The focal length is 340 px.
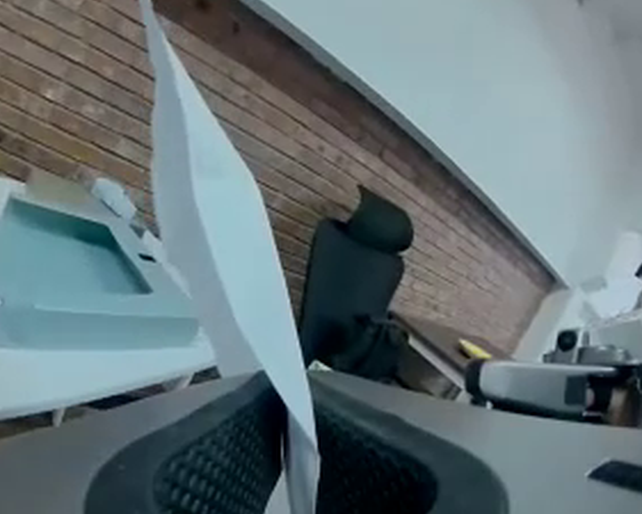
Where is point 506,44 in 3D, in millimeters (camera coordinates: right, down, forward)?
(817, -870, 1233)

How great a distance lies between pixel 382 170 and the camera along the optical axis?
1298 mm

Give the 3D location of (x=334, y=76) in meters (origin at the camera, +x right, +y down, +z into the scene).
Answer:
(0.056, -0.591, 1.041)

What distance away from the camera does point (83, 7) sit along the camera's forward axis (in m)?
0.603

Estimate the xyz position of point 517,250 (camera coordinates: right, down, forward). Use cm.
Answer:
(127.5, -1.9, 213.8)

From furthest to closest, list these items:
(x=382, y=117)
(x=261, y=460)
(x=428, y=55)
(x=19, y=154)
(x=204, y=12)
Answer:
(x=382, y=117) → (x=428, y=55) → (x=204, y=12) → (x=19, y=154) → (x=261, y=460)

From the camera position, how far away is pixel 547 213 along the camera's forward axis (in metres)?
1.923

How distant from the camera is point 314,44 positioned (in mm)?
856

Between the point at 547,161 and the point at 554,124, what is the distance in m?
0.201

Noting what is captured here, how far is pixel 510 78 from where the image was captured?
51.91 inches

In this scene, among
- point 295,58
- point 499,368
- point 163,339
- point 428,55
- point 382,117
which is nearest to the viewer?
point 499,368

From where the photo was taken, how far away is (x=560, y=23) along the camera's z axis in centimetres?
139.1

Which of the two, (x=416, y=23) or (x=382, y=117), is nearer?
(x=416, y=23)

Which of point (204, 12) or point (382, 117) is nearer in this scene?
point (204, 12)

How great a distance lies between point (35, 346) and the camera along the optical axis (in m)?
0.295

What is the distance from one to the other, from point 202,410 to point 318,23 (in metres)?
0.999

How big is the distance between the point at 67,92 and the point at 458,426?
1006mm

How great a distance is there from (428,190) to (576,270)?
6.929 feet

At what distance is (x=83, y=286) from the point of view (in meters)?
0.451

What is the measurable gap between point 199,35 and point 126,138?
35.5cm

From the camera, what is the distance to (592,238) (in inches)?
104.88

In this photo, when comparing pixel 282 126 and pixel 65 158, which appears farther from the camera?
pixel 282 126

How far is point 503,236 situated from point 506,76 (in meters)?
0.971
